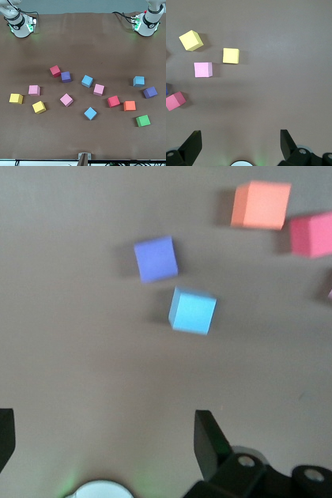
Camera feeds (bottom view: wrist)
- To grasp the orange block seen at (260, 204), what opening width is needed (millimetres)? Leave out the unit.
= 80
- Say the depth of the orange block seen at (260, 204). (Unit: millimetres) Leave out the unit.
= 461
